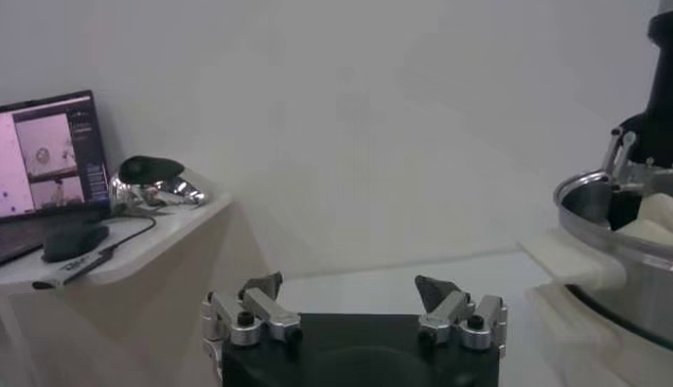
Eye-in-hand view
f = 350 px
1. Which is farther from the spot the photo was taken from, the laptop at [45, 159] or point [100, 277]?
The laptop at [45, 159]
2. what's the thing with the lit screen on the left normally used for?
it's a laptop, normally used for computing tasks like running programs and viewing files or video.
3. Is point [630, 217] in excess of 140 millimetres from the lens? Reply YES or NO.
YES
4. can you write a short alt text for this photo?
a black and silver gripper faces a plain pale wall, with a laptop on a white surface to the left and a round metal container to the right.
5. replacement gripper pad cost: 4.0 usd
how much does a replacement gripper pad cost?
a replacement gripper pad costs 4.0 usd.
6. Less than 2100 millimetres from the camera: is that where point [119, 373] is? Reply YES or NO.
YES
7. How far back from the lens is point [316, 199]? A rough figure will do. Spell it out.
Seven hundred ten millimetres
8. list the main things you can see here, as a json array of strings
["laptop", "black cable", "shiny silver object with a dark top", "white shelf", "robot gripper", "round metal container", "white wall"]
